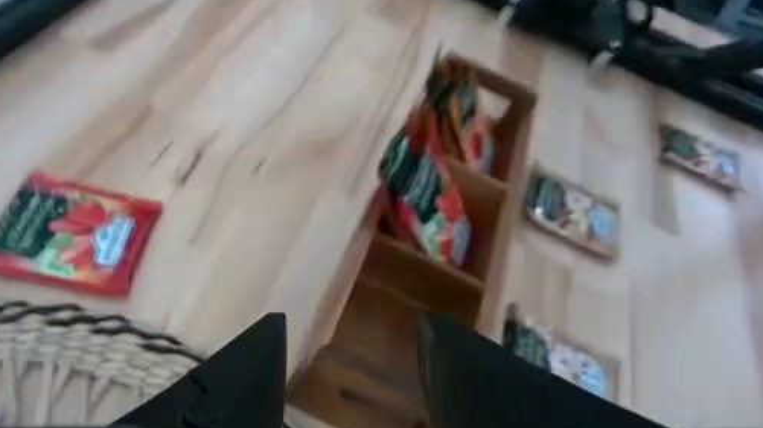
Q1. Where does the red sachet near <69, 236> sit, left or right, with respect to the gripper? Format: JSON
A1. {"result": "left"}

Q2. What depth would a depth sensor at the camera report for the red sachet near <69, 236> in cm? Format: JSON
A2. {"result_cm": 25.8}

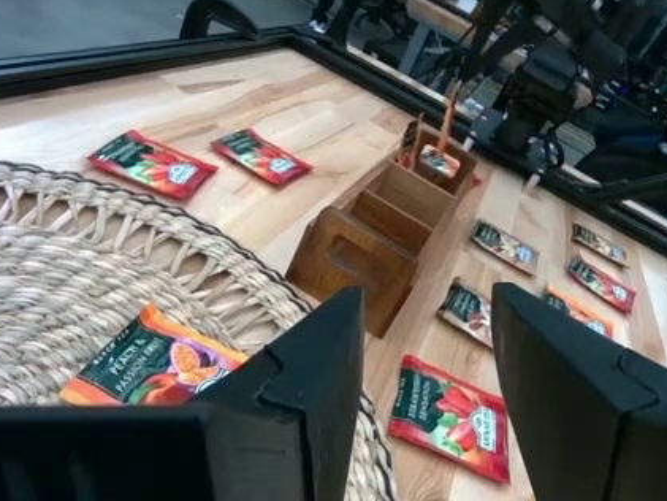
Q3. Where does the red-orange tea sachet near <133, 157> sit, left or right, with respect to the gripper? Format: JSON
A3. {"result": "left"}

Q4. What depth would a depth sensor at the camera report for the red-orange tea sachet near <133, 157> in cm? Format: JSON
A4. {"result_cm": 38.1}

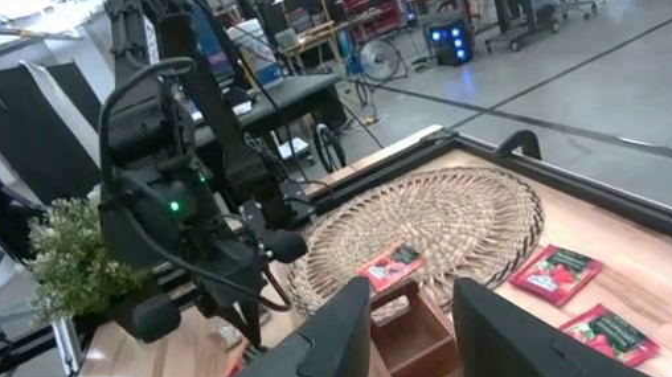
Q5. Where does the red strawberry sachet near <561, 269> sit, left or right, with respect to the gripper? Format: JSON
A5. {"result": "right"}

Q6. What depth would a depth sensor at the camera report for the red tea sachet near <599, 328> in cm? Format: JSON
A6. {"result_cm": 37.7}

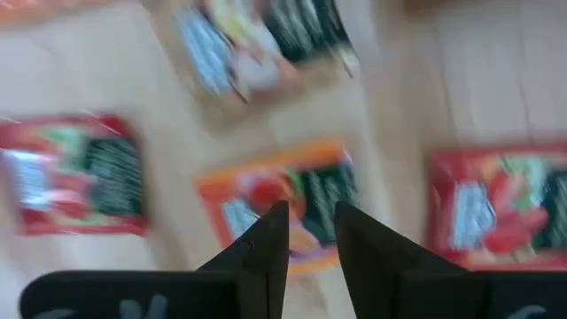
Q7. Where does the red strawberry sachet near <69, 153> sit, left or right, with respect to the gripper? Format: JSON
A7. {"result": "left"}

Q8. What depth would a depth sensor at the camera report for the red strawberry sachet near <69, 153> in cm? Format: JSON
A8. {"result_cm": 14.5}

